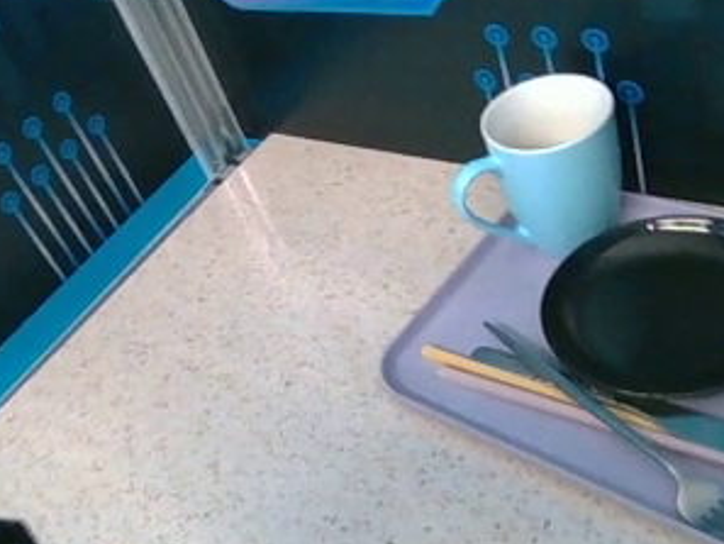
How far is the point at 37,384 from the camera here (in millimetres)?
751

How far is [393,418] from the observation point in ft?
2.038

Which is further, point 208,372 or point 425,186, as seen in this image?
point 425,186

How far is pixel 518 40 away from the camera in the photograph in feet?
2.215

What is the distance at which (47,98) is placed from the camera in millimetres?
808

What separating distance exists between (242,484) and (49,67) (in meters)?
0.414

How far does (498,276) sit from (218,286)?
0.231 metres

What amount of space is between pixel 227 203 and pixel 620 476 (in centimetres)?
44.7

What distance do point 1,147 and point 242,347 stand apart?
28.0 cm

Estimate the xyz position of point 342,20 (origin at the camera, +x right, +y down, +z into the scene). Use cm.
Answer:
(-1.6, -20.1, 76.2)

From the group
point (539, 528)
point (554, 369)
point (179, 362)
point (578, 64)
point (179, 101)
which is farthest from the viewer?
point (179, 101)

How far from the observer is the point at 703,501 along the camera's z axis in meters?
0.510

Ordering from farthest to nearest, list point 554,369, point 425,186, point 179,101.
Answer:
point 179,101 > point 425,186 > point 554,369

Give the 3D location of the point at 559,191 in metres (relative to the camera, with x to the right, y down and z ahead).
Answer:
(0.125, -0.052, 0.625)

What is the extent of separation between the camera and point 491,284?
67.4 centimetres

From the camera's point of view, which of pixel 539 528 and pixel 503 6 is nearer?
pixel 539 528

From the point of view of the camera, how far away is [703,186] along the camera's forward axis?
676 mm

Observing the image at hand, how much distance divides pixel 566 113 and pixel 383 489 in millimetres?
273

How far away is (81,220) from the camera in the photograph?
0.863 meters

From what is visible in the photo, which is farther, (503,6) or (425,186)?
(425,186)

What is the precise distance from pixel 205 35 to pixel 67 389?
0.353 meters

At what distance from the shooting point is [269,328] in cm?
71.8

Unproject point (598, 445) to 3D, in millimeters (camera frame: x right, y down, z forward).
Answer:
(133, 98, 558)
